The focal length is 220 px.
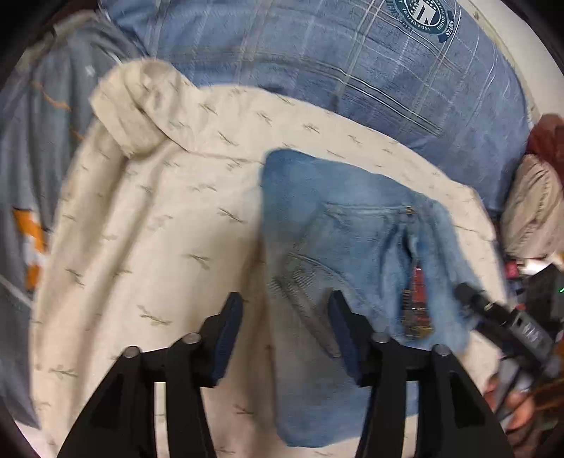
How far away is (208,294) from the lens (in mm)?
164

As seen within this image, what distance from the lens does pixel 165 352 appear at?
67mm

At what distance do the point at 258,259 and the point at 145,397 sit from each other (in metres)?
0.145

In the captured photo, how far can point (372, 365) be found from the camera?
0.062 meters

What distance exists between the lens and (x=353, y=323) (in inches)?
3.37

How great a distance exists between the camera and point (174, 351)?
0.211ft

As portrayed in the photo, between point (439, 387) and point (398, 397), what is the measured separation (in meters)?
0.017

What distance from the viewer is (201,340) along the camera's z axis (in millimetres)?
73

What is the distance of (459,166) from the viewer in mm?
407

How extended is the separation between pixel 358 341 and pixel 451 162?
569 mm

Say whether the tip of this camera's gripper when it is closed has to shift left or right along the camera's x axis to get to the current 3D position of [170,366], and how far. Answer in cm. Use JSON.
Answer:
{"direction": "left", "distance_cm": 3.7}

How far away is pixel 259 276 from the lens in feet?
0.580

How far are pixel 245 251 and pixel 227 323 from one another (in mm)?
104

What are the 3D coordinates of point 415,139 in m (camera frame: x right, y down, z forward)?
(0.306, -0.217, 0.393)

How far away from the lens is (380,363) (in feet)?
0.199

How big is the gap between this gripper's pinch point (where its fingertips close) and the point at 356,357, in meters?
0.069

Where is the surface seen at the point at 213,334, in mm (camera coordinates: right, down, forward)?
(-27, 40, 78)

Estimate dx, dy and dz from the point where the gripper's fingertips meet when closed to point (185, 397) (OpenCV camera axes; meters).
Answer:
(-0.027, 0.012, -0.085)

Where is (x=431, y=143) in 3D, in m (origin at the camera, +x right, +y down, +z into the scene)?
(0.355, -0.216, 0.391)

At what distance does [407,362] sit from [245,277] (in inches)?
5.50

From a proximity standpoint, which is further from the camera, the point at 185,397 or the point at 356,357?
the point at 356,357
